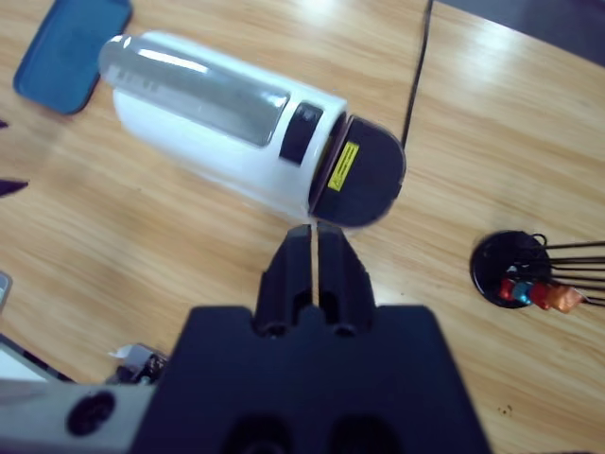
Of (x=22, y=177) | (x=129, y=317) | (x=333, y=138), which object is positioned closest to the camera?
(x=333, y=138)

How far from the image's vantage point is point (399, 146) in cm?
26.5

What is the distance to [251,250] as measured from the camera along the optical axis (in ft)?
1.458

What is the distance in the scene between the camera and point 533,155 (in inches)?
16.47

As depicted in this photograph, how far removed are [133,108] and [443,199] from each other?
40.4 centimetres

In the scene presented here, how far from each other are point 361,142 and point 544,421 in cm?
47.8

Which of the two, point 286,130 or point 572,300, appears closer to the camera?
point 286,130

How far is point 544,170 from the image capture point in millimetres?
416

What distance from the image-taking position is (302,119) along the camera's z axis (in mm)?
219

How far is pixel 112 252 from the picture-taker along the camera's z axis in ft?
1.517

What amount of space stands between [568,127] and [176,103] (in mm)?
540

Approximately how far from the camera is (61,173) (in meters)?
0.480

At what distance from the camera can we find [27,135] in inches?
19.34

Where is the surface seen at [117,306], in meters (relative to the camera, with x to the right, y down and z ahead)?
(-0.313, 0.108, 0.455)

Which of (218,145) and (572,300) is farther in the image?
(572,300)

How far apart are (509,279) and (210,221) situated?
0.444 metres

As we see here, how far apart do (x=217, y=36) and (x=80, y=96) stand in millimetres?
265

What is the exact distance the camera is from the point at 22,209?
18.93 inches

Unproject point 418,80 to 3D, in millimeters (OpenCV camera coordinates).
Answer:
(170, -251, 440)

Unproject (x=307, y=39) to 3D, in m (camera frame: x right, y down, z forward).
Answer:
(-0.004, -0.332, 0.461)

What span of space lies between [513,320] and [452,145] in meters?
0.275

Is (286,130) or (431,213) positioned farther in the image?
(431,213)

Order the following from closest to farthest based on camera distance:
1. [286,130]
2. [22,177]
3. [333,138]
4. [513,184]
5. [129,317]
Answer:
[286,130]
[333,138]
[513,184]
[129,317]
[22,177]
